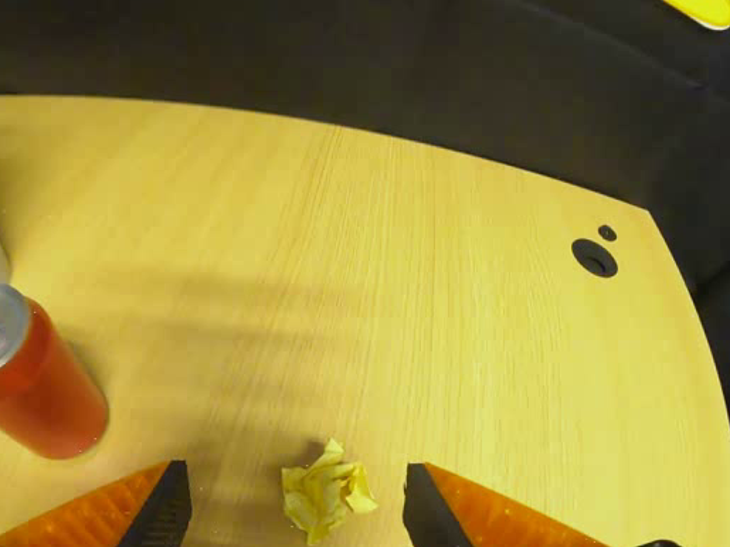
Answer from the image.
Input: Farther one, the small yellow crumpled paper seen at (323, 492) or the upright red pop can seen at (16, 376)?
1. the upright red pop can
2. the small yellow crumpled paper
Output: 2.
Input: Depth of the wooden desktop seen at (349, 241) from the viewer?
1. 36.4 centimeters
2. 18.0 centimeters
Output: 1.
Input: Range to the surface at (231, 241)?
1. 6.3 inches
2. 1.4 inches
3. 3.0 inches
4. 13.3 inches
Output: 4.
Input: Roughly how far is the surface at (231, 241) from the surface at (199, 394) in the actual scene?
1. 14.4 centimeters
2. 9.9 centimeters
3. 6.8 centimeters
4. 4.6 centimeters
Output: 1.
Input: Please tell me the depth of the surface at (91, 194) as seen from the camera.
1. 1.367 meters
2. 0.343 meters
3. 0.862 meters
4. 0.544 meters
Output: 2.
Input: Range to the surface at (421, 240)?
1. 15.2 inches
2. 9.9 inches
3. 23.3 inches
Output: 1.
